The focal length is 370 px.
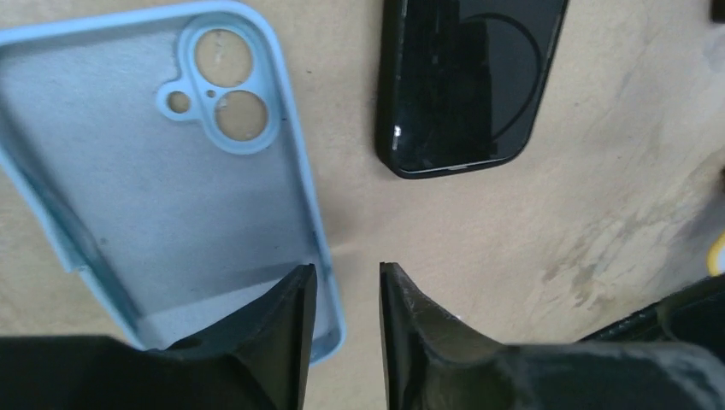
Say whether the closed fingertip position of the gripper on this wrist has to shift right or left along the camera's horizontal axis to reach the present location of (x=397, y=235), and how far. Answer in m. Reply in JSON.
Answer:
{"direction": "right", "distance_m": 0.022}

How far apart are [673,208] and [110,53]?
37.7cm

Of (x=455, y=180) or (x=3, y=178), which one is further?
(x=455, y=180)

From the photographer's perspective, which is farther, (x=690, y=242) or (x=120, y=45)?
(x=690, y=242)

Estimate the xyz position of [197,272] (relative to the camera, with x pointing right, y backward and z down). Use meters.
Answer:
(-0.065, -0.139, 0.025)

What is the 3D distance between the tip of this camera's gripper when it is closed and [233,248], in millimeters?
46

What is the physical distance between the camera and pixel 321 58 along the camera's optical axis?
123 millimetres

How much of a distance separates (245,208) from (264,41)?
0.058 m

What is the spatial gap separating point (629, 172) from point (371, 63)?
20.7 centimetres

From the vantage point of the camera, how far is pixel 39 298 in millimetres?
119

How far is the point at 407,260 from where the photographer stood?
0.186 meters

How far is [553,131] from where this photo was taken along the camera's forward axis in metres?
0.190

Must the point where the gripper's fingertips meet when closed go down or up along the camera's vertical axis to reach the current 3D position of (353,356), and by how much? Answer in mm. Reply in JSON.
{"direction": "down", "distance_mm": 57}

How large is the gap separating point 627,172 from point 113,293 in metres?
0.288

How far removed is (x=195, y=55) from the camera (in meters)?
0.107

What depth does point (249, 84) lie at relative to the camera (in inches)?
4.58

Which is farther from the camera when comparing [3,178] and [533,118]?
[533,118]

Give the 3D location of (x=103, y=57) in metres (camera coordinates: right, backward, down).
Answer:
(-0.071, -0.098, -0.041)

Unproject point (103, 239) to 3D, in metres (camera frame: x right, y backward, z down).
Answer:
(-0.087, -0.119, 0.010)

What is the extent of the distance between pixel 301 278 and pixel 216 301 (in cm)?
4.9

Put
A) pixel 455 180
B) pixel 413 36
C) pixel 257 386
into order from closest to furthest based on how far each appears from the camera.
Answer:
pixel 257 386 → pixel 413 36 → pixel 455 180

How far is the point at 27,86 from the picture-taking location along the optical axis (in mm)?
94

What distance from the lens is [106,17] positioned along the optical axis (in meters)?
0.091

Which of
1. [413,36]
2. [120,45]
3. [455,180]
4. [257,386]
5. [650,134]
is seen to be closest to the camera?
[257,386]

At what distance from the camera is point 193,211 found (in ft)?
0.420

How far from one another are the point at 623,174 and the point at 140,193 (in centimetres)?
27.1

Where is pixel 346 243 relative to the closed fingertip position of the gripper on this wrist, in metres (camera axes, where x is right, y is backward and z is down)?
(-0.002, -0.016, -0.010)
